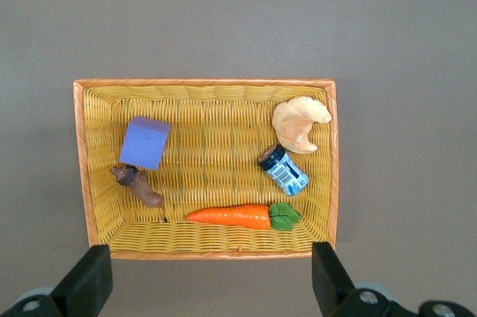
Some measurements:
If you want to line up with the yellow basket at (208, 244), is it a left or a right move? Left.
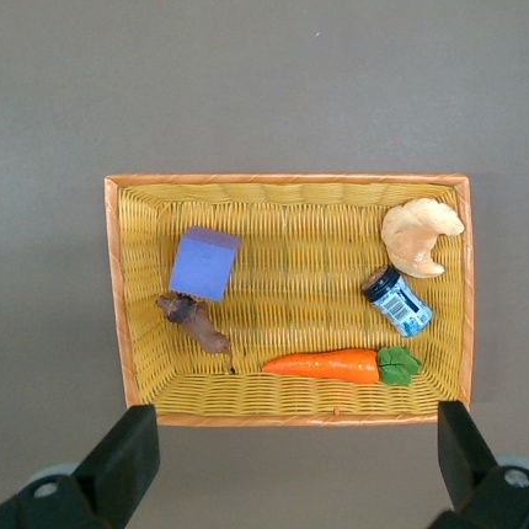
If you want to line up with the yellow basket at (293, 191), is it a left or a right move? Left.
